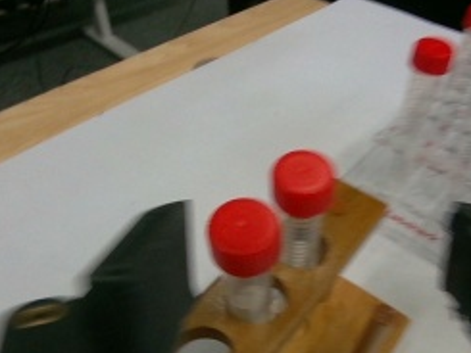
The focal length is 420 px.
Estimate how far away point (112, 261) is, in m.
0.07
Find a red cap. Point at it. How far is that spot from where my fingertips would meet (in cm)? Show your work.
Where the fingertips would meet: pixel (316, 245), depth ≈ 11.4 cm
Red cap: pixel (245, 225), depth ≈ 11.6 cm
Ahead = object depth − fingertip depth = 11.6 − 11.4 = 0.2 cm
Right of the fingertips ≈ -1.9 cm
Down from the fingertips ≈ -0.5 cm
Straight-line distance = √(ahead² + right² + down²) = √(0.2² + (-1.9)² + (-0.5)²) = 2.0 cm
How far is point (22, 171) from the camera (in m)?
0.31
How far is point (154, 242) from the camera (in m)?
0.08
